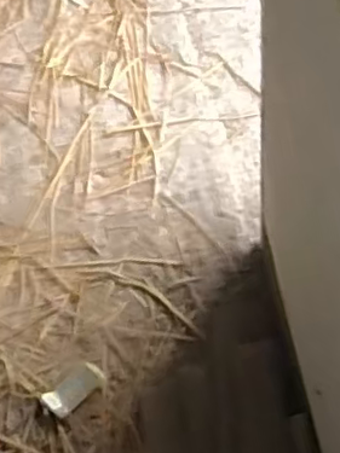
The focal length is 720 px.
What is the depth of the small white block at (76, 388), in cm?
136.0
